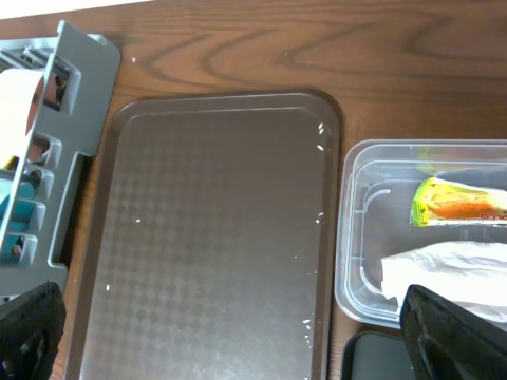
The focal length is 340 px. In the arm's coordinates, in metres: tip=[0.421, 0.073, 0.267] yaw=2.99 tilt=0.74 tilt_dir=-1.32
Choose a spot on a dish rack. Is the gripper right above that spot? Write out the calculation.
Dish rack: at (77, 57)
Going straight down, the gripper lands at: (320, 284)
Gap right in the picture: about -0.270 m
Gap up in the picture: about 0.268 m
Picture right, in the arm's axes = (cos(yaw), sin(yaw)) = (cos(2.99), sin(2.99)) = (-0.989, 0.151)
Picture up, in the arm's axes = (-sin(yaw), cos(yaw)) = (-0.151, -0.989)
Move = gap right * picture right + gap up * picture up = -0.270 * (-0.989, 0.151) + 0.268 * (-0.151, -0.989) = (0.227, -0.306) m
New position = tip + move = (0.421, 0.073) + (0.227, -0.306) = (0.648, -0.233) m
Length of the move = sqrt(0.227^2 + (-0.306)^2) = 0.381 m
Lined up (within 0.02 m)? 0.381 >= 0.02, so no
